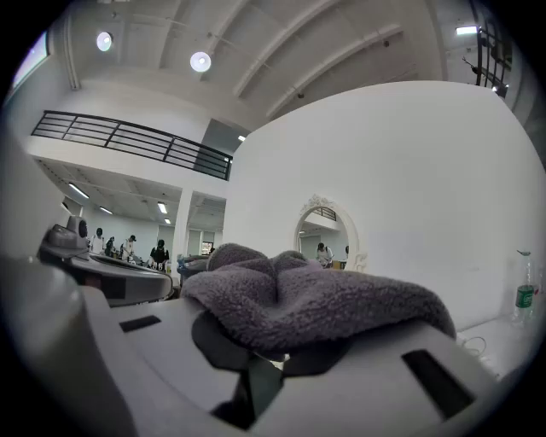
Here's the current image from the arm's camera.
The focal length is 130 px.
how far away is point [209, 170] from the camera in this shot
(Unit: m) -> 3.00 meters
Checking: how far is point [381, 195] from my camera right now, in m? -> 0.61 meters
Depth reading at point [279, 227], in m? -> 1.25 meters
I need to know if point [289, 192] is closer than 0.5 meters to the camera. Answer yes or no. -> no
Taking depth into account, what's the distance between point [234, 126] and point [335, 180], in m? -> 4.30 meters
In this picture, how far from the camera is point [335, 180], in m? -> 0.86 meters
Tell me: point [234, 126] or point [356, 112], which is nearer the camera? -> point [356, 112]
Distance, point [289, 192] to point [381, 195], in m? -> 0.78 meters
